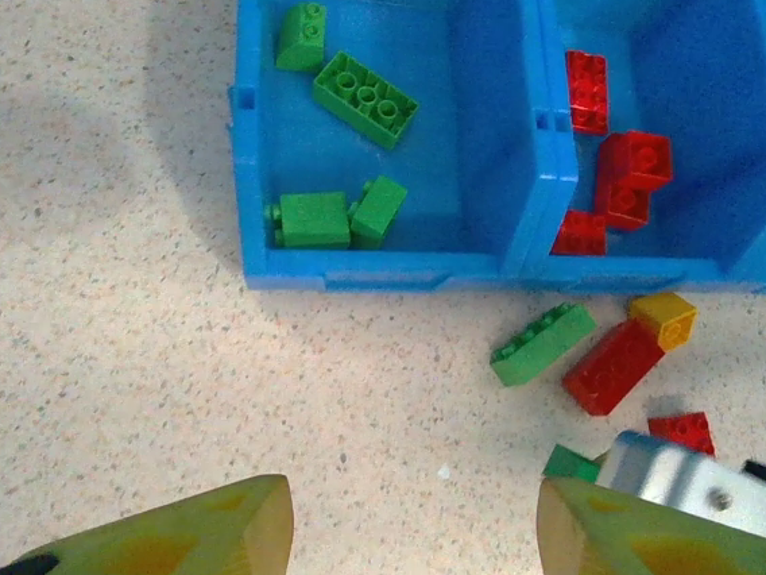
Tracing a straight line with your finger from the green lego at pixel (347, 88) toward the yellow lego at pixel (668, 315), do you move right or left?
right

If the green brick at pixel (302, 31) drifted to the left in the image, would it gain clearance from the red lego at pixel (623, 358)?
yes

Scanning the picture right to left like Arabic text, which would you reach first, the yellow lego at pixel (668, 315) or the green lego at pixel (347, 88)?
the yellow lego

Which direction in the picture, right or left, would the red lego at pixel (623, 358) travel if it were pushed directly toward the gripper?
left

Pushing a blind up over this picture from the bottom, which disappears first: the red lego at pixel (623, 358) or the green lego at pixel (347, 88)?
the red lego

